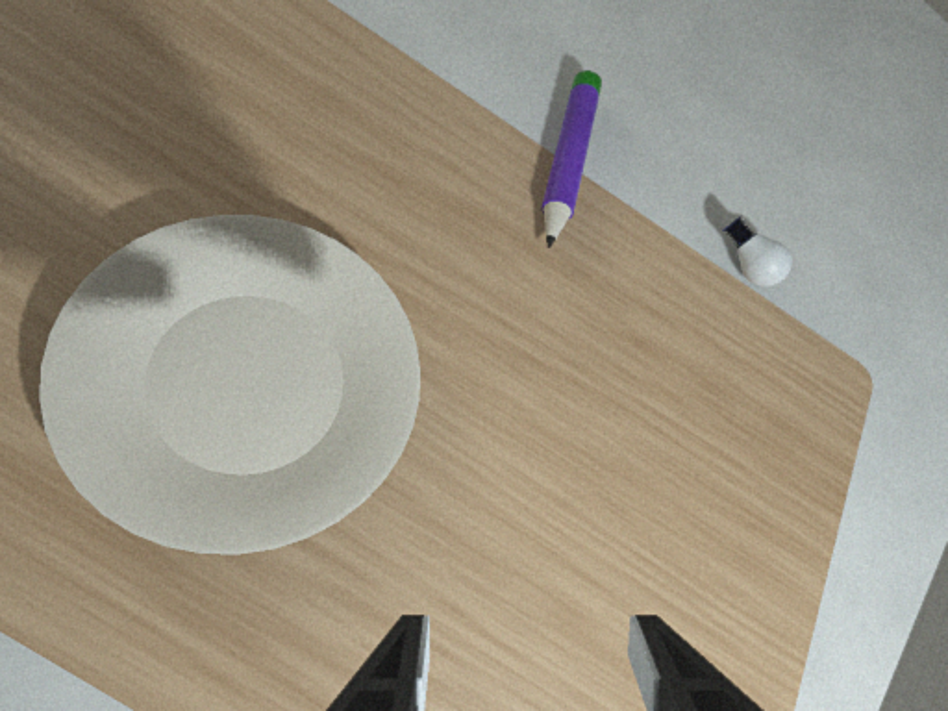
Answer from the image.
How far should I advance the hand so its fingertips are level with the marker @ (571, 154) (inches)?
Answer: ~9.2 inches.
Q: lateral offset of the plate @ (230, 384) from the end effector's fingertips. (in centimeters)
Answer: Left 11.3 centimeters.
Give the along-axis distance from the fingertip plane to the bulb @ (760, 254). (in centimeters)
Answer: ~23.1 centimeters.
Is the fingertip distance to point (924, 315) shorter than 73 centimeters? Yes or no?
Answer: Yes.
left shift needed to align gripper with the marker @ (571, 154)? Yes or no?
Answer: No.
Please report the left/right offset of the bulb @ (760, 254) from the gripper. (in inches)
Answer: Right 5.8 inches.
